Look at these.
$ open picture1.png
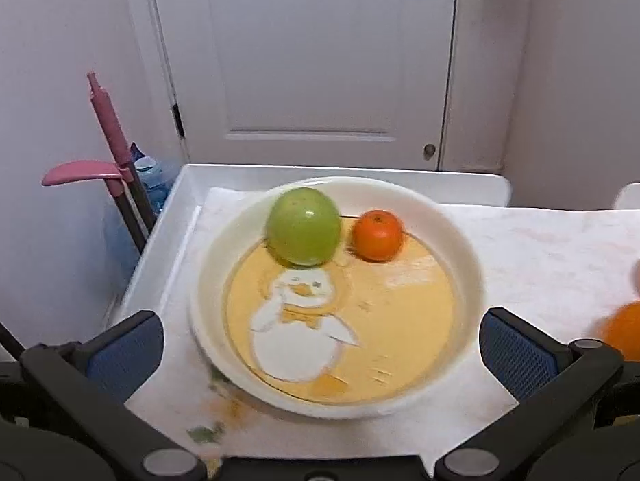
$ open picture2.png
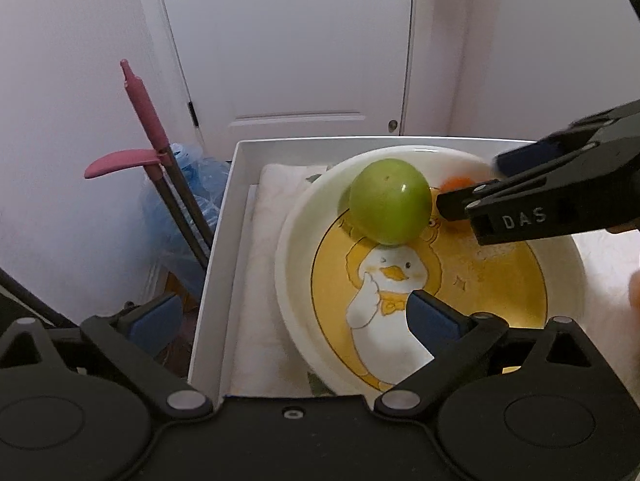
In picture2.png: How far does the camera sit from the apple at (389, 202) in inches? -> 8.3 in.
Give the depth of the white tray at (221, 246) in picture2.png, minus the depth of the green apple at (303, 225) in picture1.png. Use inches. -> -5.4 in.
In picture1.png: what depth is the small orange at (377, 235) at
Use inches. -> 14.5 in.
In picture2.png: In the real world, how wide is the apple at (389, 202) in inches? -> 2.2 in.
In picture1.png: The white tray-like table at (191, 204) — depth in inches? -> 16.5 in.
